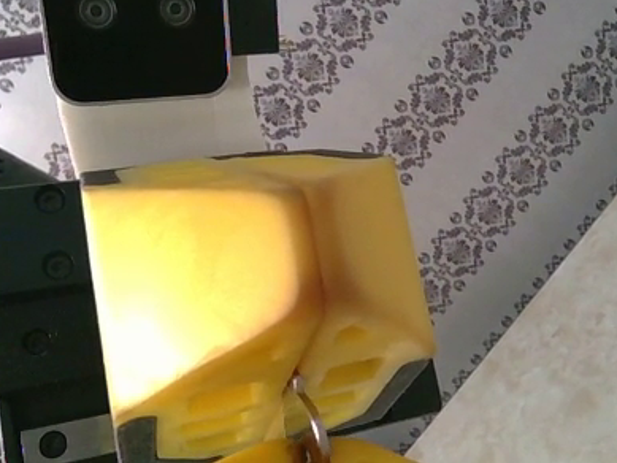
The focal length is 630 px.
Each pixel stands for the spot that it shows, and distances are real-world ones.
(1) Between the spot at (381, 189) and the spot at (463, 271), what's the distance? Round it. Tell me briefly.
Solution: ~68 centimeters
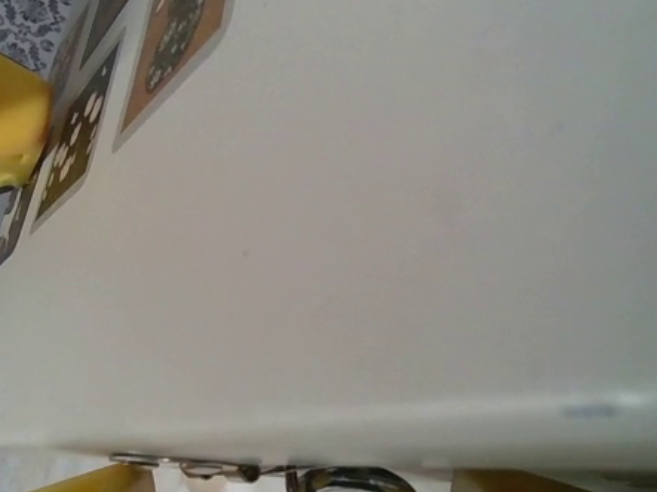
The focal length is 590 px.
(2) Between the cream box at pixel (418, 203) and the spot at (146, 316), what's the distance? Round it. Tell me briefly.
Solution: ~4 centimeters
